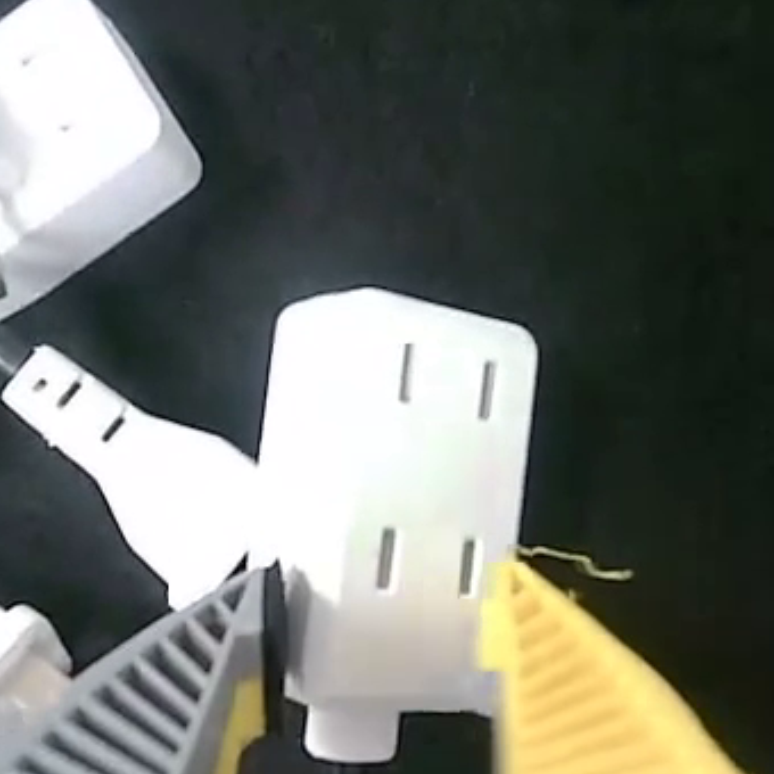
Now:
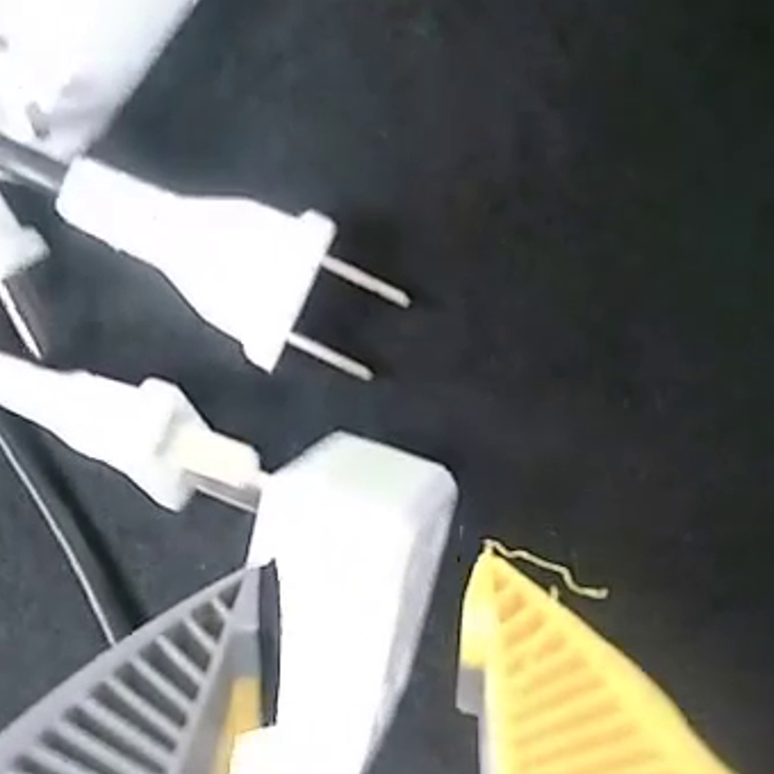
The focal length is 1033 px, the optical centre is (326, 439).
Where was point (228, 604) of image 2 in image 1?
on the gripper
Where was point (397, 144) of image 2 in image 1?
hidden
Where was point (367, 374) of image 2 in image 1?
hidden
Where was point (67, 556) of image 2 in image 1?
out of view
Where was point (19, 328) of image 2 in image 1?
out of view
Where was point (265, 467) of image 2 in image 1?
hidden
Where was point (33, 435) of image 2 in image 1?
out of view
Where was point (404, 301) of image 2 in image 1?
hidden
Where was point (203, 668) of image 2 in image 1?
on the gripper
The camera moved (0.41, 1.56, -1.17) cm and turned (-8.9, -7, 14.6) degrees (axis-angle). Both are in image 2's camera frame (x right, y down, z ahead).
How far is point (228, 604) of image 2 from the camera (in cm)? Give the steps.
Match in image 1: it moves with the camera, so can't triangulate
Depth ≈ 11.8 cm
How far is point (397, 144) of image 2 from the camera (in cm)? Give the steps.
Match in image 1: hidden, so can't triangulate
Depth ≈ 16.1 cm
